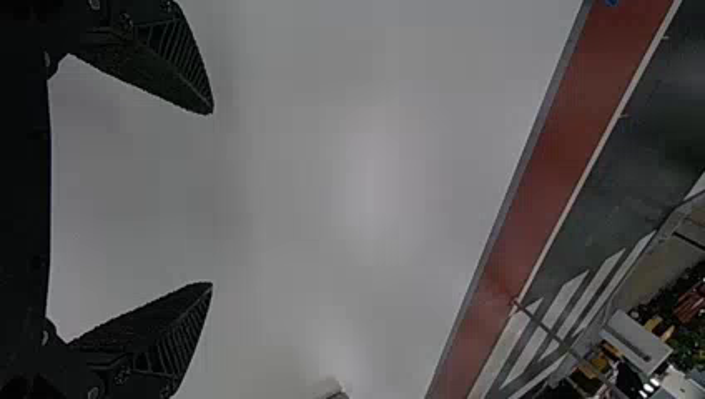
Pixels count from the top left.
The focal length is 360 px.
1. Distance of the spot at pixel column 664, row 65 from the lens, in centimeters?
around 240.7 centimeters
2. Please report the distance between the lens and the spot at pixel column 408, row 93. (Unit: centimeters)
around 30.6 centimeters
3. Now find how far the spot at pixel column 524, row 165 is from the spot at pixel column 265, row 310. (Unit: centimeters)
around 214.4 centimeters
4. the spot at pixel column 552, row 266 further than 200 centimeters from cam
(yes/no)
yes
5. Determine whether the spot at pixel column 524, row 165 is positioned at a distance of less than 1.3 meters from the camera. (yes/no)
no
